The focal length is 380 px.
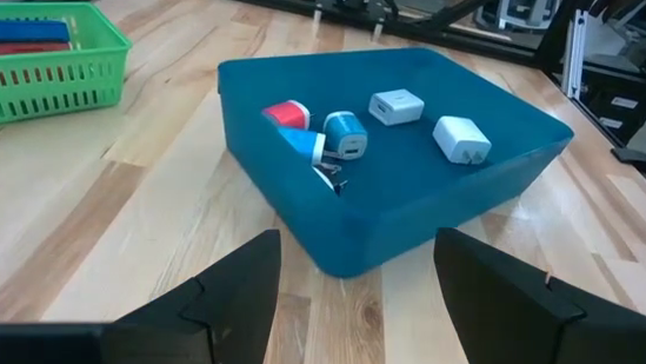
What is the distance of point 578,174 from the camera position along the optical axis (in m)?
0.410

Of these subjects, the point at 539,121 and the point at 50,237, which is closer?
the point at 50,237

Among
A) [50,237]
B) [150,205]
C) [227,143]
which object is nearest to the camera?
[50,237]

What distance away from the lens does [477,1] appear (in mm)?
633

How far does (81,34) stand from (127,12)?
0.183 meters

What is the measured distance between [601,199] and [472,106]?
0.160 m

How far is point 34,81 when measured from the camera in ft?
0.936

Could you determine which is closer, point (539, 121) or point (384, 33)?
point (539, 121)

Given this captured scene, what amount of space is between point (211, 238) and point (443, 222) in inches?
6.30

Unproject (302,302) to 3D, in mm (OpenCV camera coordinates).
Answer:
(-12, 72, 228)

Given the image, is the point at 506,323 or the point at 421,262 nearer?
the point at 506,323

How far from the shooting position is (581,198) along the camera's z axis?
1.223ft

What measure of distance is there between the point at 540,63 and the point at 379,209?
579 mm

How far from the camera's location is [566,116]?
538 mm

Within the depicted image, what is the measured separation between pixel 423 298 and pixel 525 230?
133 millimetres

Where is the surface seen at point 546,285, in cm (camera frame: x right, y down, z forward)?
(4.1, 1.9, 6.9)

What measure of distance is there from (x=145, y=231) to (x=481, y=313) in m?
0.221

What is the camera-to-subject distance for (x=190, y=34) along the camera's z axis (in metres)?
0.507

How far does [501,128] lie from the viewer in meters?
0.373

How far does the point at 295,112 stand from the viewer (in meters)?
0.333

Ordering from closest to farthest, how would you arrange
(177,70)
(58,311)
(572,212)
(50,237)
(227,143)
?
(58,311) → (50,237) → (227,143) → (572,212) → (177,70)

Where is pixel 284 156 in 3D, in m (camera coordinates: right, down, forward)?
(-0.024, -0.016, 0.236)

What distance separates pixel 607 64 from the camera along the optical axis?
717mm
